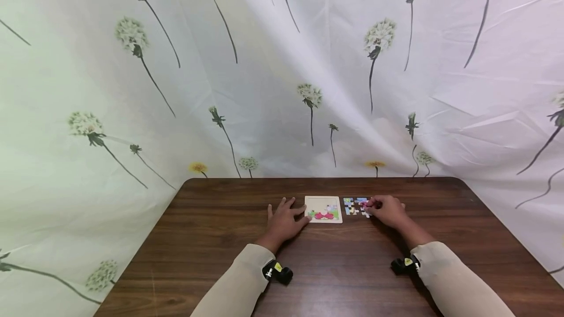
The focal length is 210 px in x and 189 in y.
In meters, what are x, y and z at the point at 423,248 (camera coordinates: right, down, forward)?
(0.280, 0.214, 0.451)

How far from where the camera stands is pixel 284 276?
1.532 feet

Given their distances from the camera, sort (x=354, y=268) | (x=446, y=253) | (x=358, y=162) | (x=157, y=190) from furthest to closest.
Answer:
(x=358, y=162)
(x=157, y=190)
(x=354, y=268)
(x=446, y=253)

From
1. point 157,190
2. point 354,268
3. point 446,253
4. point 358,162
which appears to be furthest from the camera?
point 358,162

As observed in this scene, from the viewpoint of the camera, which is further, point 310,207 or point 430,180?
point 430,180

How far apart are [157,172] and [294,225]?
454mm

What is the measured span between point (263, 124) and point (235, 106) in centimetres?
9.7

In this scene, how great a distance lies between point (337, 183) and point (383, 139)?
0.228 meters

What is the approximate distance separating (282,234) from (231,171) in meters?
0.348

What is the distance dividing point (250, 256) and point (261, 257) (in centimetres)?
2.3

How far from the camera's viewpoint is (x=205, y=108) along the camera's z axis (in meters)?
0.592

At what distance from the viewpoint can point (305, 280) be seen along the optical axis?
0.486 m

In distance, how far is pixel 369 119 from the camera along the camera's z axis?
60.7 cm

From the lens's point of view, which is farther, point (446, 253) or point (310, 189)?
point (310, 189)

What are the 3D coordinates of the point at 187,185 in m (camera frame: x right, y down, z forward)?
(-0.391, 0.111, 0.785)

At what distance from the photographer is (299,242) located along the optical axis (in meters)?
0.561

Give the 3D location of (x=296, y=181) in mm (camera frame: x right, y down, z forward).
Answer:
(14, 93, 783)

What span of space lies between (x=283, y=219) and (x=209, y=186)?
361 mm

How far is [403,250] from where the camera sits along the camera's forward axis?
1.758 feet

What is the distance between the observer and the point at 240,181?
0.801 meters

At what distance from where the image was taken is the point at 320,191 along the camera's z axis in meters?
0.712

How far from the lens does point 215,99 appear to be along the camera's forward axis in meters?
0.580
